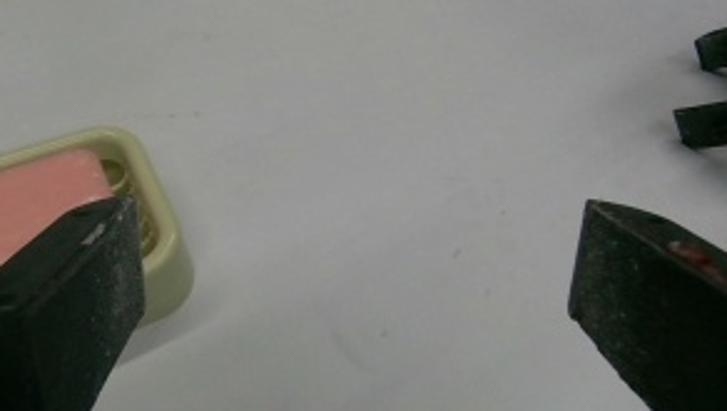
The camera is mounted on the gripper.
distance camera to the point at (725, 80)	363 millimeters
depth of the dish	196 millimeters
